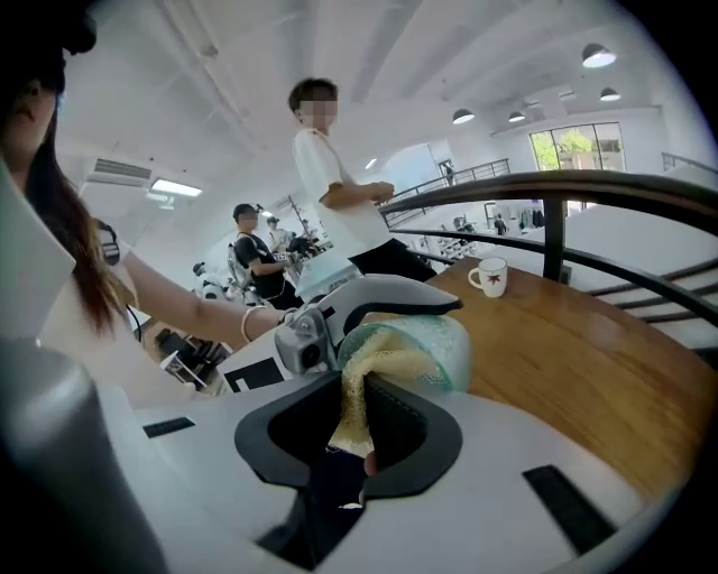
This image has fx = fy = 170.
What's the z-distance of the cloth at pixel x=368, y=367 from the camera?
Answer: Estimated at 9.7cm.
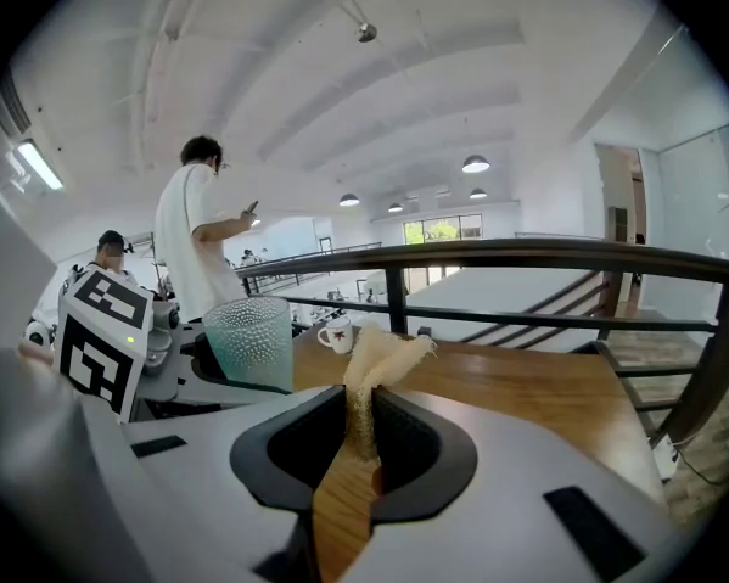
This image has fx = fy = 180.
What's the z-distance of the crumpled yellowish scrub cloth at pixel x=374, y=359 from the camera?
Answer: Estimated at 10.6cm.
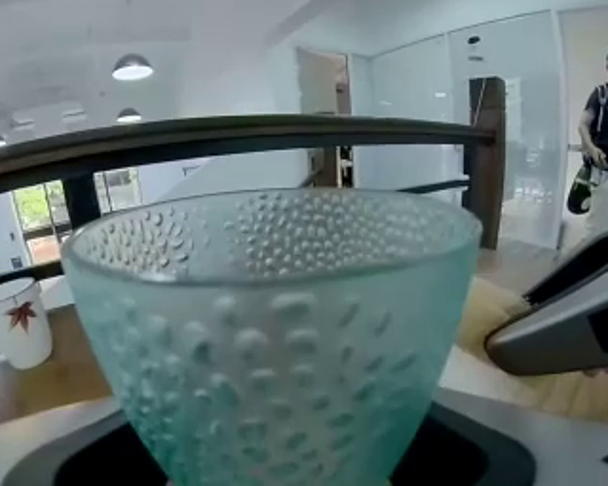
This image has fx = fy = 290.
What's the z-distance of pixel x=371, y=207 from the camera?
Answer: Estimated at 12.2cm.
